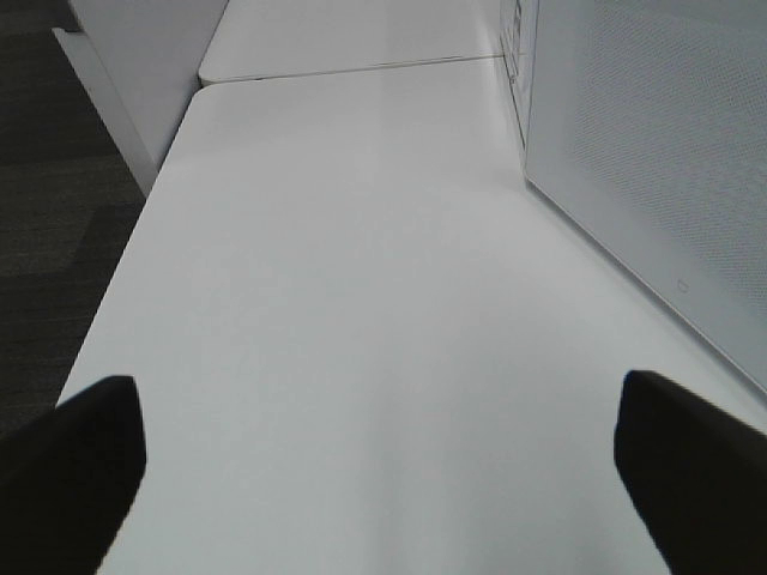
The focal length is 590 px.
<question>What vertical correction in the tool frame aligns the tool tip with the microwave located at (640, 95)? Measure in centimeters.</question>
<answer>3.9 up</answer>
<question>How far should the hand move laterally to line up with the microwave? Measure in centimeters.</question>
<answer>16.1 right</answer>
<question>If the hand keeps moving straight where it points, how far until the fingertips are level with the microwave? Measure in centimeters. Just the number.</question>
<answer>27.0</answer>
